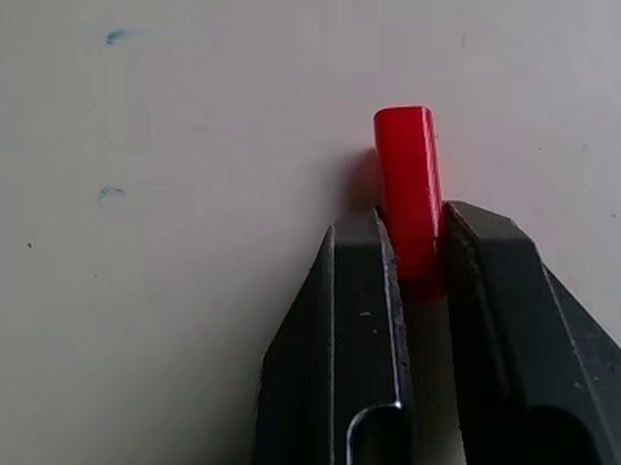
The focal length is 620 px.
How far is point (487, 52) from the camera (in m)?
0.12
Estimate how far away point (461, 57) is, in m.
0.12
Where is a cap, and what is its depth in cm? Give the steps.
Position in the image: (407, 188)
Edge pixels: (403, 105), (419, 299)
Apparent size = sqrt((419 - 403)**2 + (299 - 105)**2) = 195 px
Physical size ~ 3.1 cm
Distance from the camera = focal length * physical size / apparent size = 620 * 3.1 / 195 = 9.9 cm
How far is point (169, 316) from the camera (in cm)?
10.0
